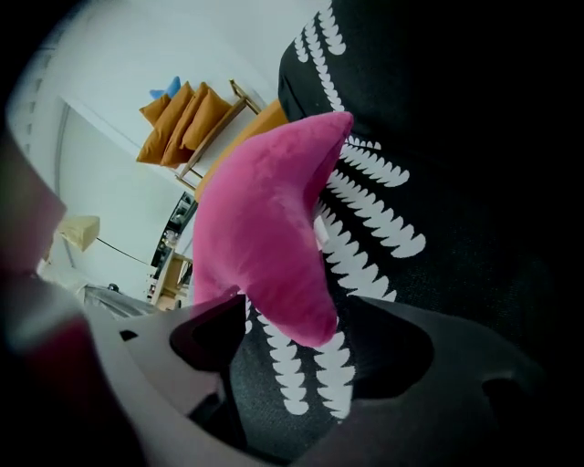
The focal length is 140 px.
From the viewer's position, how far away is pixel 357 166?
0.741 feet

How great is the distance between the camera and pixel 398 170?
17.6 centimetres

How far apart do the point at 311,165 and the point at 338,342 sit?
197 mm

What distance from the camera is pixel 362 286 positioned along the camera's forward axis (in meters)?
0.14

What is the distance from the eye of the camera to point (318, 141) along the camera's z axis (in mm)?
144

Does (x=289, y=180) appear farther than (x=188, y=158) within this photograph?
No

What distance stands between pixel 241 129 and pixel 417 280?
1246mm

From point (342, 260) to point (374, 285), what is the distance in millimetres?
47

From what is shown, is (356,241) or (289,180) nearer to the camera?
(289,180)

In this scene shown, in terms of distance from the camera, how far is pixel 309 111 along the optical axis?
0.35 m

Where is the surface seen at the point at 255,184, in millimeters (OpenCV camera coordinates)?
(-38, -46, 129)

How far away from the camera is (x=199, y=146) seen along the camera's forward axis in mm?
649

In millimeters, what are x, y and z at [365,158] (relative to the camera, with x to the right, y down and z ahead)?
(133, -137, 224)

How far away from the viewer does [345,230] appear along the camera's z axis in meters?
0.18

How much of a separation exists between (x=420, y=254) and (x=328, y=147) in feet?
0.53

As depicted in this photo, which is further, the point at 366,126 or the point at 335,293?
the point at 366,126

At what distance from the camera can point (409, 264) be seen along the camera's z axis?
120mm

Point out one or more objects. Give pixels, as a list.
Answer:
- pink star pillow [264, 219]
